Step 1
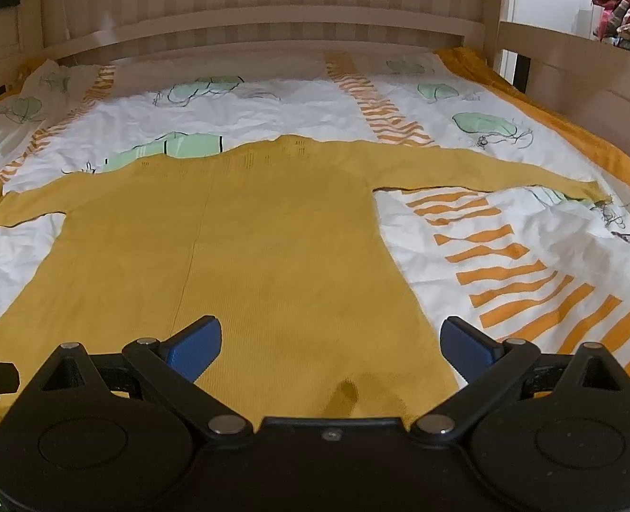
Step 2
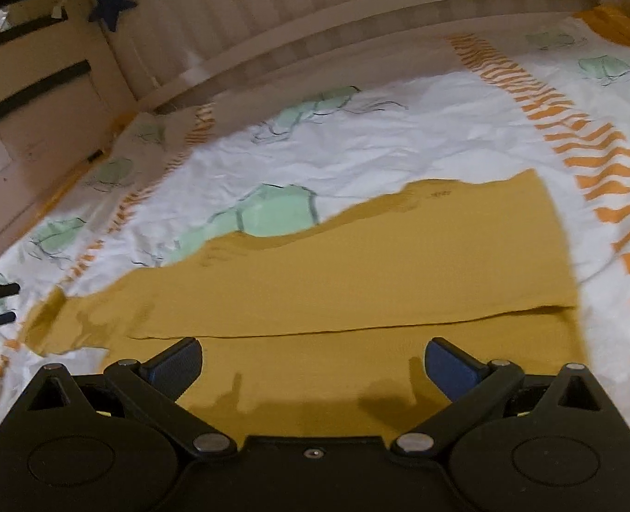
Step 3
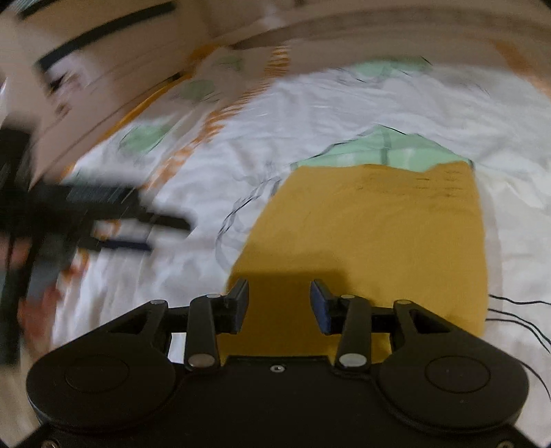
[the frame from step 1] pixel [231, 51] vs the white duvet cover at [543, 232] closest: the white duvet cover at [543, 232]
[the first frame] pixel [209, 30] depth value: 110.7 cm
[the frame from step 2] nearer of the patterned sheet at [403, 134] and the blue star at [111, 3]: the patterned sheet
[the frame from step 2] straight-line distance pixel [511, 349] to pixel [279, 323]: 15.9 cm
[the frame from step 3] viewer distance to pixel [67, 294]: 30.3 cm
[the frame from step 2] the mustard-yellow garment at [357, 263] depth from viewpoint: 26.4 cm
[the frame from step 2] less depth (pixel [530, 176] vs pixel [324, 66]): pixel [530, 176]
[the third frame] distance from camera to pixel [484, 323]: 12.2 cm
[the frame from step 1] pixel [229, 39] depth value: 113.7 cm
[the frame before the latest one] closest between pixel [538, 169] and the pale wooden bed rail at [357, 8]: pixel [538, 169]
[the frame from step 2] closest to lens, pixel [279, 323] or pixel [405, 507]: pixel [405, 507]
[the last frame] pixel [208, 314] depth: 8.0 cm
